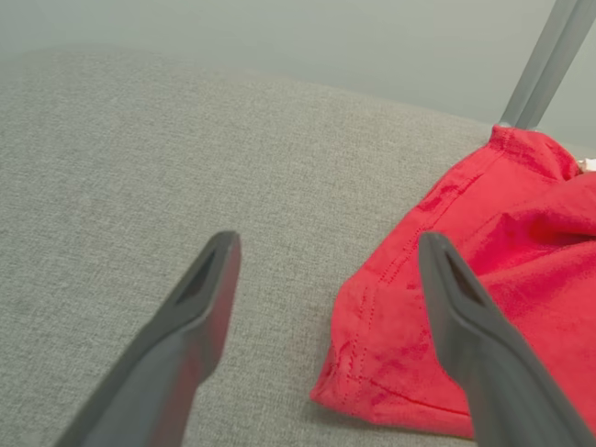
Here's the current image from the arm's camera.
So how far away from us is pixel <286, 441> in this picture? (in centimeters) 17.4cm
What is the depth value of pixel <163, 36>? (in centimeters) 69.3cm
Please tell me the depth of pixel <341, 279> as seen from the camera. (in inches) 9.2in
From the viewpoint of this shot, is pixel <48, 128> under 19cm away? no
